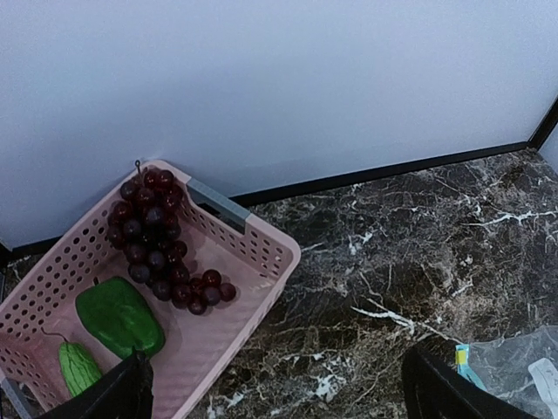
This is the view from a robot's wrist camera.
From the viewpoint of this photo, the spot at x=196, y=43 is 245 millimeters away.
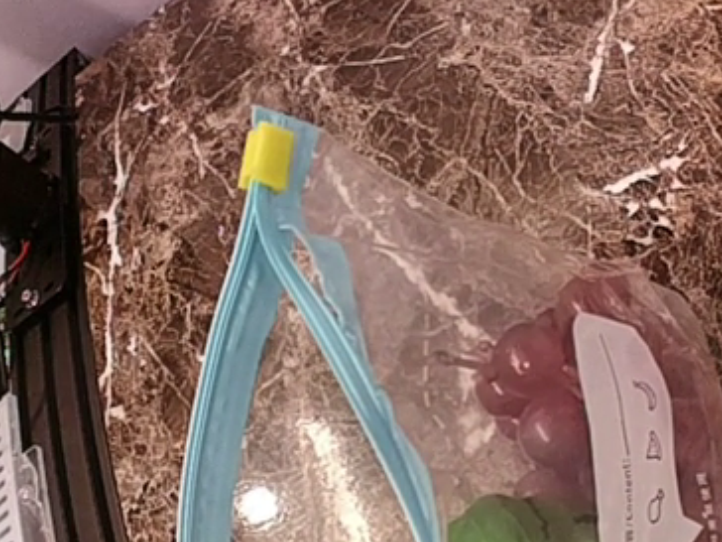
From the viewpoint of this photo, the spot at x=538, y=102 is 334 millimeters away.
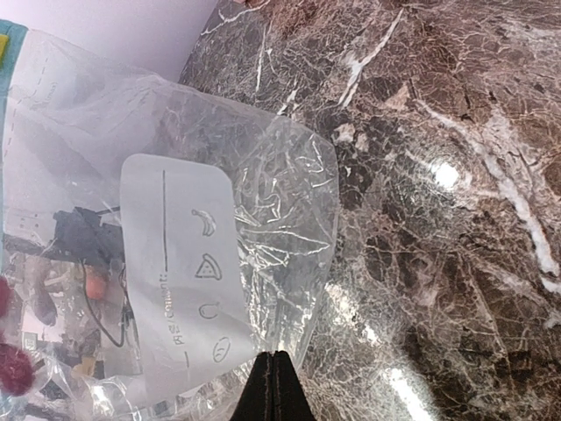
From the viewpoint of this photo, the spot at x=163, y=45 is 512 millimeters away.
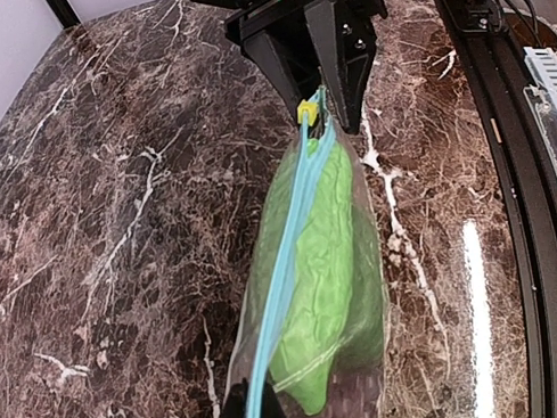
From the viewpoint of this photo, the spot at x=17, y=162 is 465 millimeters away.
